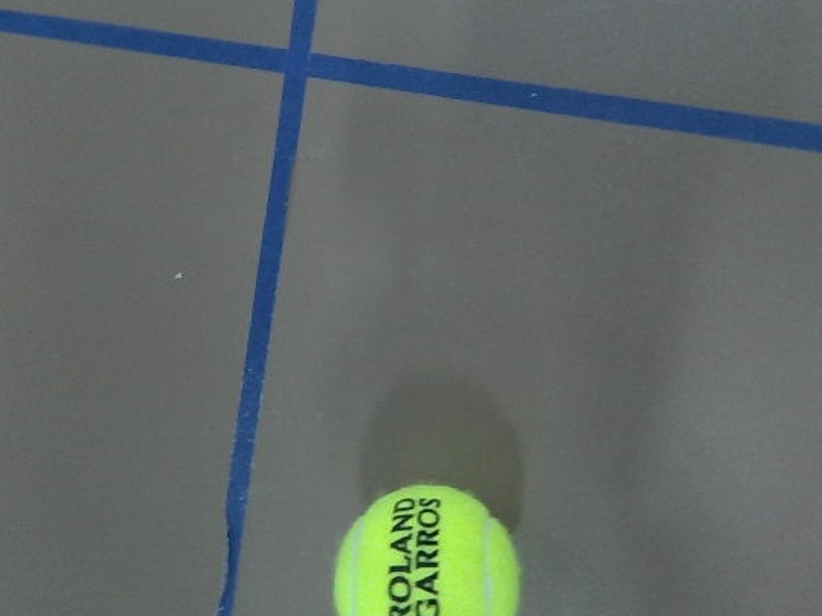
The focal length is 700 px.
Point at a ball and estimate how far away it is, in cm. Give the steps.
Location: (427, 563)
Edges: (337, 562), (517, 562)
Span in the image = 517 − 337 = 180 px
True span ≈ 6.6 cm
Depth = focal length × true span ÷ span in the image = 700 × 6.6 ÷ 180 = 25.7 cm
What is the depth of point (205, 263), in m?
0.31
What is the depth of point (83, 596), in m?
0.34
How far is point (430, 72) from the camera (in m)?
0.28
